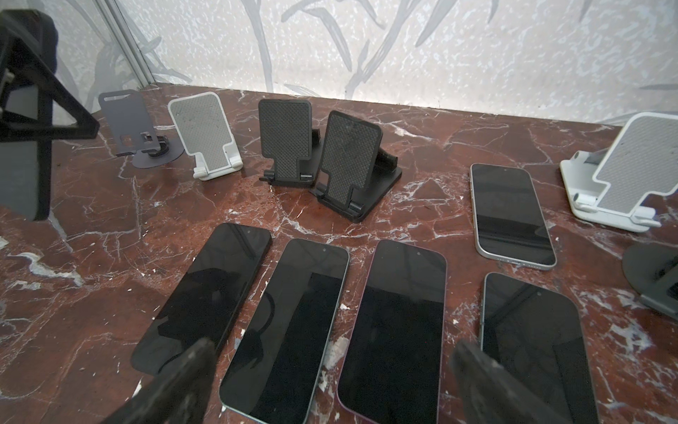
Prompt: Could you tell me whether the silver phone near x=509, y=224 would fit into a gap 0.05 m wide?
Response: No.

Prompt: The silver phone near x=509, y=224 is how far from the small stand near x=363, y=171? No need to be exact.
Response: 0.17 m.

